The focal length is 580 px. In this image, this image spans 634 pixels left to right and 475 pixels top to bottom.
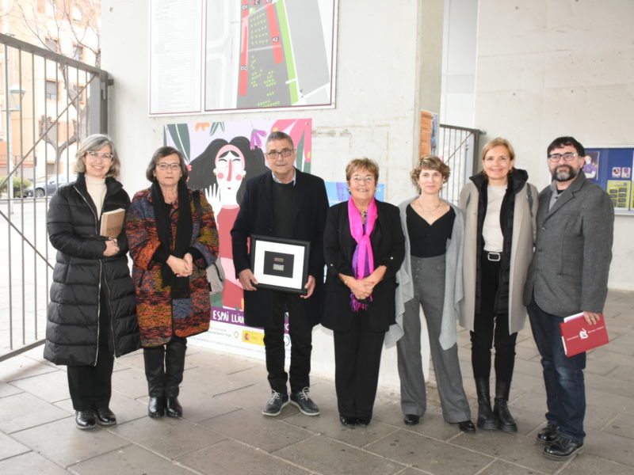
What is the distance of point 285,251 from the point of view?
388 centimetres

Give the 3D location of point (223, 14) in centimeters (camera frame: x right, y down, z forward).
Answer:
(-83, -199, 520)

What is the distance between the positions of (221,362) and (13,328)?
8.61 feet

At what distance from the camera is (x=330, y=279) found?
3744 mm

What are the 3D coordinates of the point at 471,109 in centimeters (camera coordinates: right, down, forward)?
(324, -269, 1223)

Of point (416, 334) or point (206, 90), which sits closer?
point (416, 334)

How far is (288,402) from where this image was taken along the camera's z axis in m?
4.16

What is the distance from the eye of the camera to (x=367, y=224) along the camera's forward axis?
3.68 m

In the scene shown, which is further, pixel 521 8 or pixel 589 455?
pixel 521 8

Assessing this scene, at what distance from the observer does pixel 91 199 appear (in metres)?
3.65

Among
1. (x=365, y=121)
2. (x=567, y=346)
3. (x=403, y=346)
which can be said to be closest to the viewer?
(x=567, y=346)

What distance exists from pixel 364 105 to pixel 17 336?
424 cm

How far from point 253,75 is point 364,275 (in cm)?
234

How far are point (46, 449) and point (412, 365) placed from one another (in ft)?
7.59

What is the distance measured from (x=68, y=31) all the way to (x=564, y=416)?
17212mm

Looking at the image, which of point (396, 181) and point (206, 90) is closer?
point (396, 181)

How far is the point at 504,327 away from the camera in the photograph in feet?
12.1

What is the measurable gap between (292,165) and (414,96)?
110cm

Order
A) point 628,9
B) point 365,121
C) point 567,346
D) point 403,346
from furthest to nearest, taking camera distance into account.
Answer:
point 628,9, point 365,121, point 403,346, point 567,346

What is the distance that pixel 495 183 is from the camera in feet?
12.1

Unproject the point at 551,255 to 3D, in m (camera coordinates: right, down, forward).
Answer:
(1.38, 0.11, 3.44)

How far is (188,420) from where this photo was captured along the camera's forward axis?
3.90 metres

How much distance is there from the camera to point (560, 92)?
9359 millimetres
